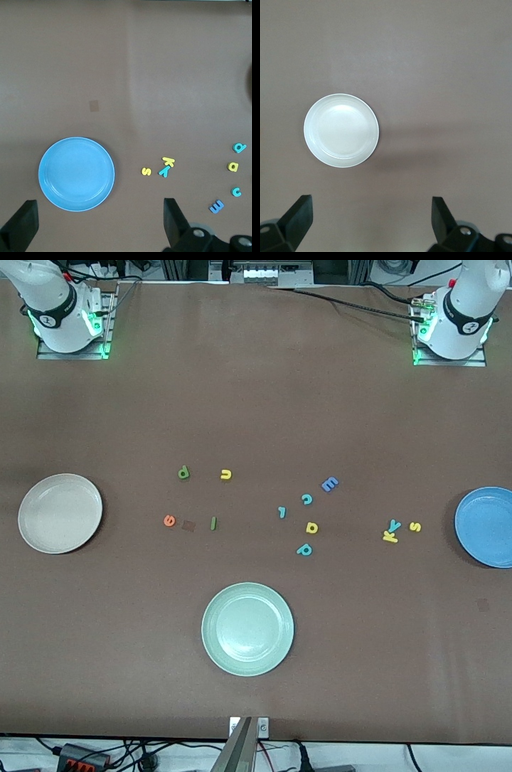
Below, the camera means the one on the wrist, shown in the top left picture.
[request] In this image, is the blue plate @ (x=76, y=173) narrower than 20 inches?
[reply] yes
[request] What depth does the camera see the blue plate @ (x=76, y=173) at? Round it.
[reply] 23 inches
